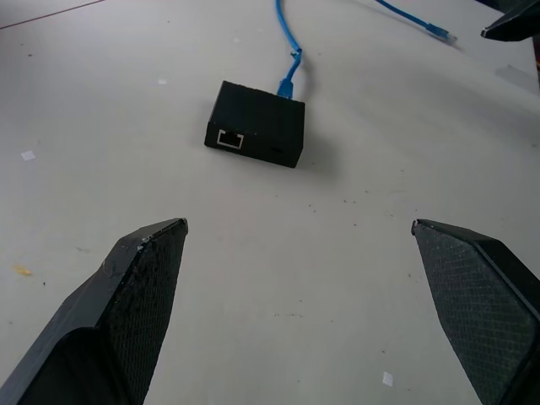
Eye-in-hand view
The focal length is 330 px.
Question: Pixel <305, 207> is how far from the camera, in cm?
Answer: 19.0cm.

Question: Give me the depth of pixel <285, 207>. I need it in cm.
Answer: 18.6cm.

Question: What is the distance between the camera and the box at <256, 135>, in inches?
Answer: 7.6in.

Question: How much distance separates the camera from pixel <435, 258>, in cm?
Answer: 9.0cm.

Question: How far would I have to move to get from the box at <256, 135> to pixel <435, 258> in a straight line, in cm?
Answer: 12.7cm.

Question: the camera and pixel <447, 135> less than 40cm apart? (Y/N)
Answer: Y.

